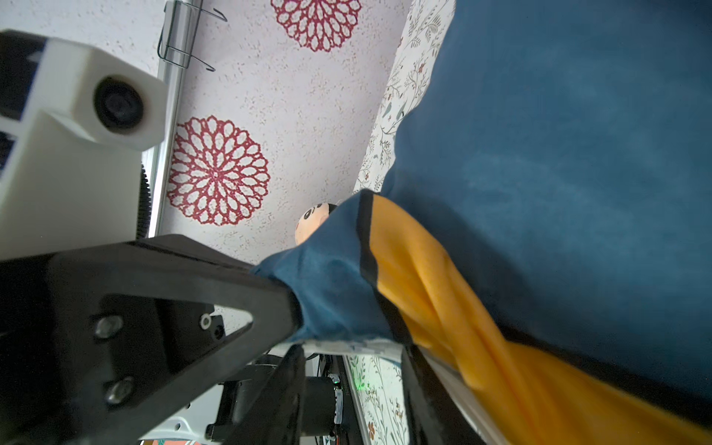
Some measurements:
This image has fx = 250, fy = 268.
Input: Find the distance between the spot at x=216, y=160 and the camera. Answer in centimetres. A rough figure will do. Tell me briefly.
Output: The depth of the spot at x=216, y=160 is 52 cm.
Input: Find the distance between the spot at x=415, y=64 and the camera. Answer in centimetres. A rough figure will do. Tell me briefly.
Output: The depth of the spot at x=415, y=64 is 40 cm.
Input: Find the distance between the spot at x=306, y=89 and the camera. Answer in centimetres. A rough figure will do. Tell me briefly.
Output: The depth of the spot at x=306, y=89 is 51 cm.
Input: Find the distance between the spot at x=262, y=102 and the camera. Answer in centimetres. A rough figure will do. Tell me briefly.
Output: The depth of the spot at x=262, y=102 is 50 cm.
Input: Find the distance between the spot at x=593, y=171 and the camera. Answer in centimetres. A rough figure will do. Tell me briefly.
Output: The depth of the spot at x=593, y=171 is 6 cm.
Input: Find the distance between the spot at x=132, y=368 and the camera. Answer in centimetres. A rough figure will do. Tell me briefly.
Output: The depth of the spot at x=132, y=368 is 8 cm.
